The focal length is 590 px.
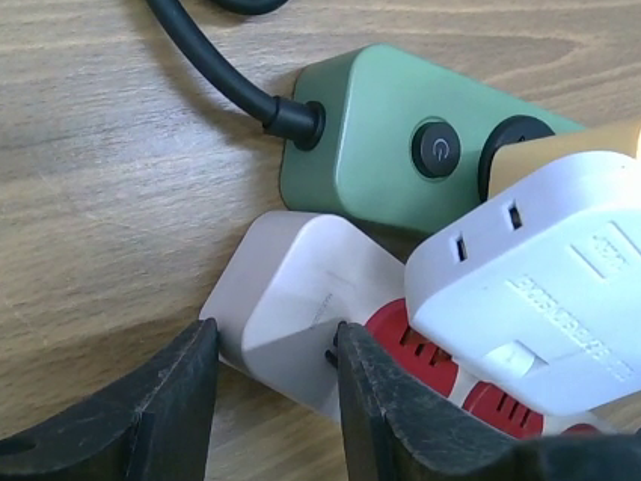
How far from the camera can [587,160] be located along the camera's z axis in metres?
0.112

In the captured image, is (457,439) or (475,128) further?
(475,128)

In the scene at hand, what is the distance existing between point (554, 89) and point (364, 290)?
0.425 feet

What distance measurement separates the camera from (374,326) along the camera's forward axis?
15.0cm

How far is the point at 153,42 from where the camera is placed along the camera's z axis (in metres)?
0.151

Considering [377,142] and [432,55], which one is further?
[432,55]

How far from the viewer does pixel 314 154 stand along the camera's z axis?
15.4cm

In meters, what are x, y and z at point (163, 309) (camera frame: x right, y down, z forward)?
(-0.042, 0.018, 0.154)

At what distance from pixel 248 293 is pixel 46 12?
0.266ft

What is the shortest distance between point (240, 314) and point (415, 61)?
3.15 inches

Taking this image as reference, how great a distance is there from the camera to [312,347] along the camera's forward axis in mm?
145

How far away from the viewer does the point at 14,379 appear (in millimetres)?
136

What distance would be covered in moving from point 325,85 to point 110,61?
54 millimetres

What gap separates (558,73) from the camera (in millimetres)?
229

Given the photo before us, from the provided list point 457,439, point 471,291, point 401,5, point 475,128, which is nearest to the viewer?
point 457,439

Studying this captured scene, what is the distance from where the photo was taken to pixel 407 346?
155 mm

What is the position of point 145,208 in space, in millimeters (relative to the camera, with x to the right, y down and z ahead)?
(-45, -8, 151)

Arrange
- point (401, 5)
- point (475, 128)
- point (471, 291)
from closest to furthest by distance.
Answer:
1. point (471, 291)
2. point (475, 128)
3. point (401, 5)

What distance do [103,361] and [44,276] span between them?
0.026 m

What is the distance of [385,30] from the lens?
0.187 meters

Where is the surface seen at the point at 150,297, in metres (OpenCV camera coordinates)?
(-0.045, 0.015, 0.152)

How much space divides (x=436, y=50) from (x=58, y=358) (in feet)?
0.488

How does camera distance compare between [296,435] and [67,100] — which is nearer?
[67,100]
